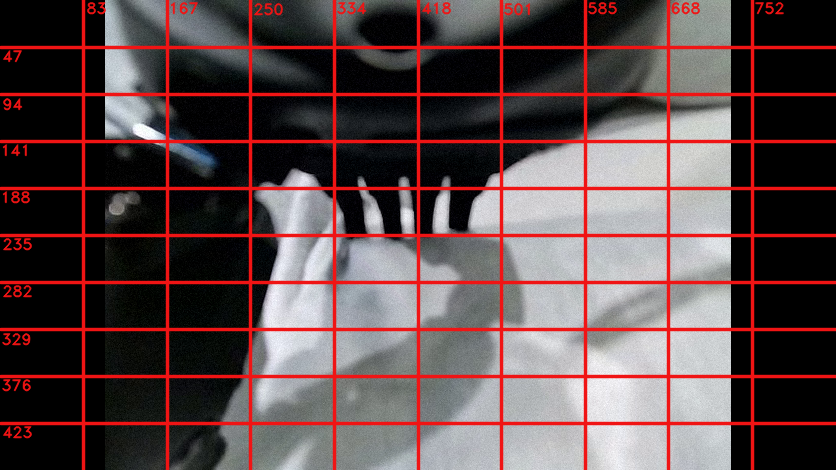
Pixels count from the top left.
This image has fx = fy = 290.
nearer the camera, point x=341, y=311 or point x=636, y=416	Point x=636, y=416.
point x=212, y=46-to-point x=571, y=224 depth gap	0.075 metres.
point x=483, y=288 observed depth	0.112 metres.
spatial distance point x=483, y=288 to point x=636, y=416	0.059 metres.
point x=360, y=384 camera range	0.104 metres.
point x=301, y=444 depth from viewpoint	0.097 metres.
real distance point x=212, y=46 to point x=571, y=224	0.124 metres.
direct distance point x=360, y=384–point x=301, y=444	0.025 metres.
